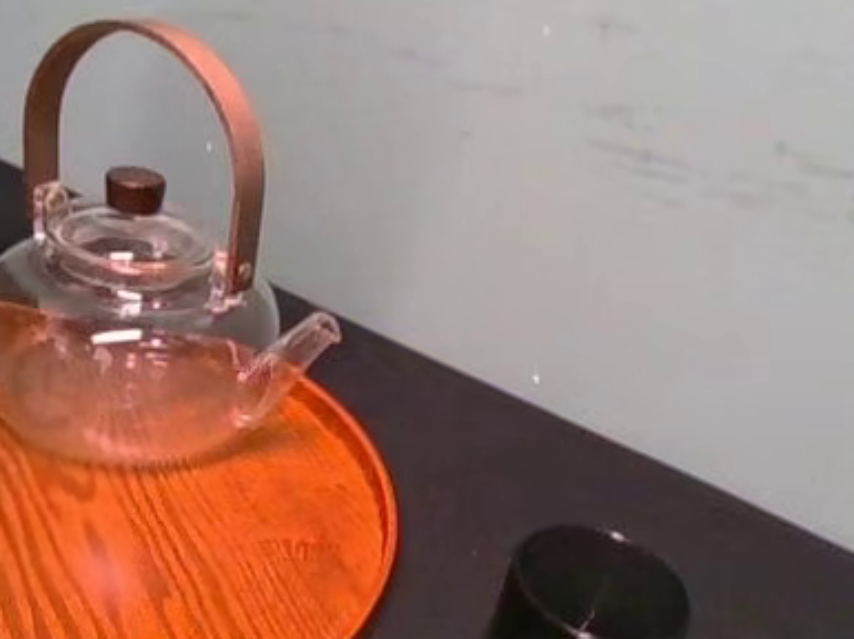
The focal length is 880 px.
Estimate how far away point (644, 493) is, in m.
0.485
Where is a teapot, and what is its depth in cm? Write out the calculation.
Location: (131, 351)
Edges: (39, 61), (198, 456)
Apparent span = sqrt((198 - 39)^2 + (456 - 61)^2) = 426 px
True span ≈ 18.7 cm
Distance = focal length * true span / apparent span = 880 * 18.7 / 426 = 38.6 cm
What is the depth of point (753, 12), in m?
0.428
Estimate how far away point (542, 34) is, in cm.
48.6
